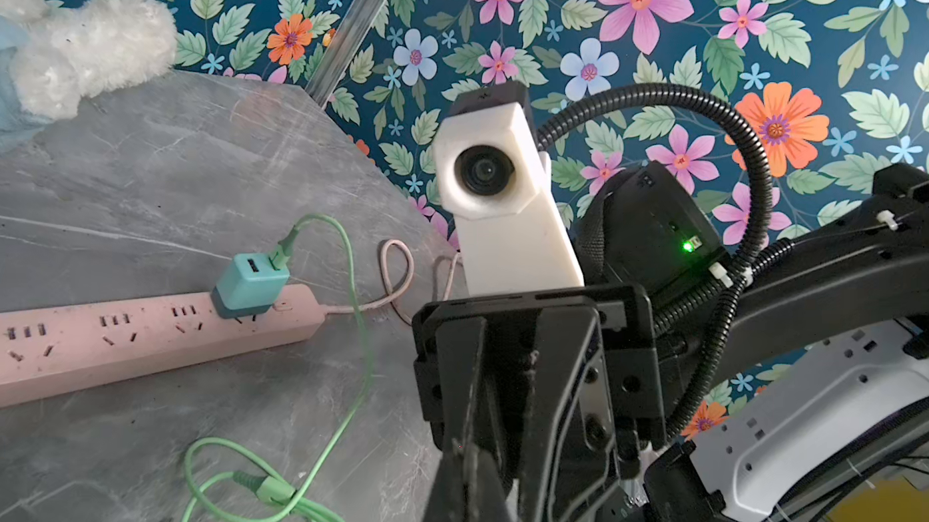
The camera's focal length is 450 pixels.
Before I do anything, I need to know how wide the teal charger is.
Approximately 4.5 centimeters

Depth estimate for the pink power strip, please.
Approximately 28.8 centimeters

